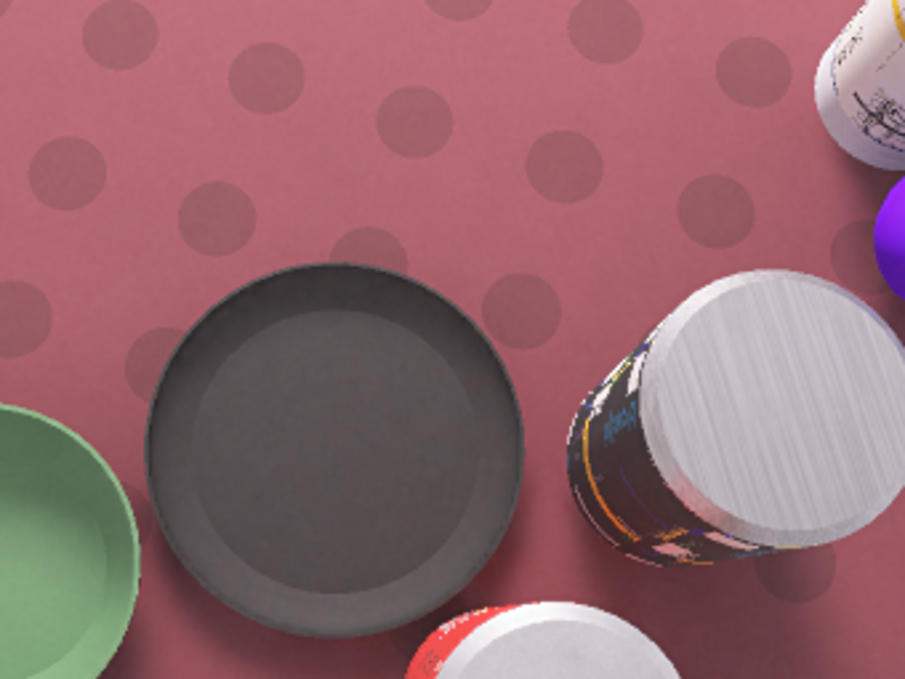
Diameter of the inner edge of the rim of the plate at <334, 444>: 0.129 meters
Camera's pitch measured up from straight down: 15°
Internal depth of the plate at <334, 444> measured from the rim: 0.010 meters
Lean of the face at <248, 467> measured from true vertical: 90°
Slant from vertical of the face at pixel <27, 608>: 90°
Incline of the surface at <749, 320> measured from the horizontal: 0°
